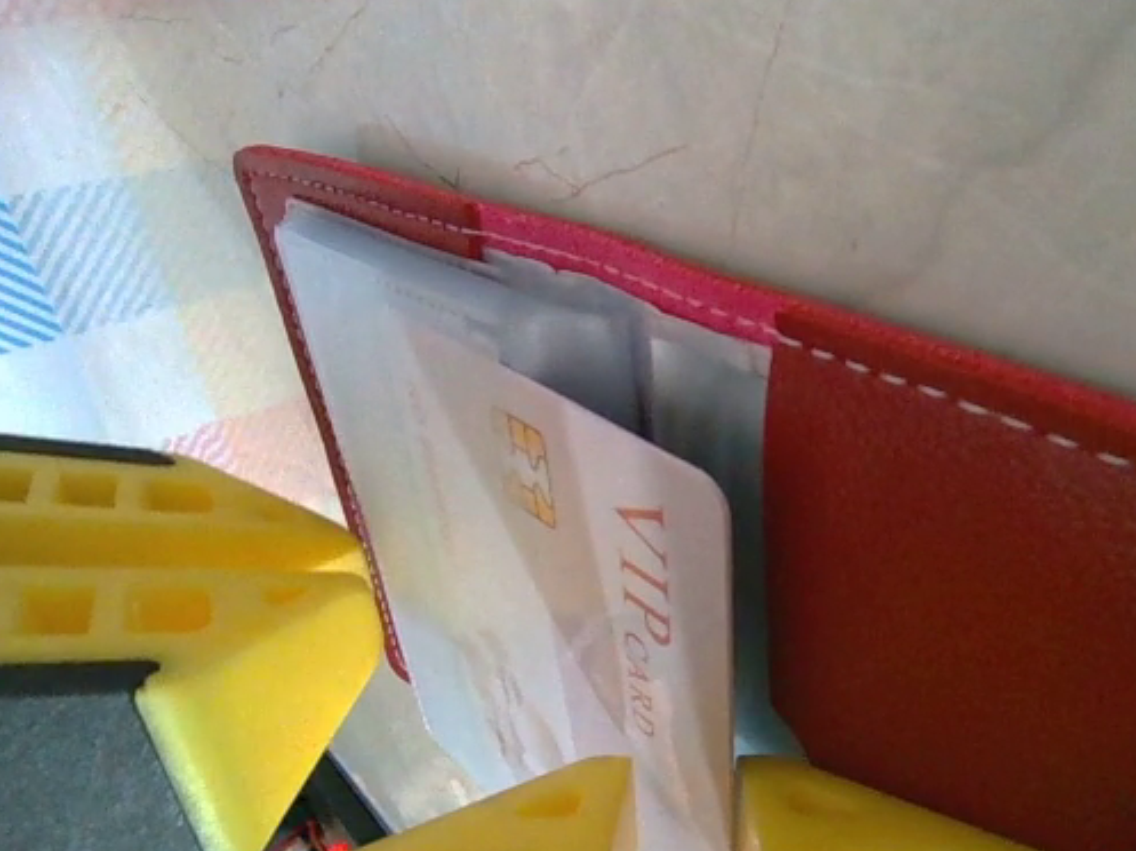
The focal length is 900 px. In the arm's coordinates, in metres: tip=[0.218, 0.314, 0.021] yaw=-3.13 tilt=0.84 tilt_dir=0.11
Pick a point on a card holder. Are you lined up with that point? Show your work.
Card holder: at (1096, 625)
Spot straight below the gripper: (684, 802)
Gap right in the image ~ 0.031 m
Gap up in the image ~ 0.040 m
Image right, in the arm's axes = (cos(yaw), sin(yaw)) = (cos(-3.13), sin(-3.13)) = (-1.000, -0.012)
Image up, in the arm's axes = (-sin(yaw), cos(yaw)) = (0.012, -1.000)
Move = gap right * image right + gap up * image up = 0.031 * (-1.000, -0.012) + 0.040 * (0.012, -1.000) = (-0.031, -0.040) m
Goal = tip + move = (0.218, 0.314) + (-0.031, -0.040) = (0.187, 0.274) m
Distance to move = sqrt((-0.031)**2 + (-0.040)**2) = 0.051 m
Lined up (within 0.02 m)? 0.051 >= 0.02, so no
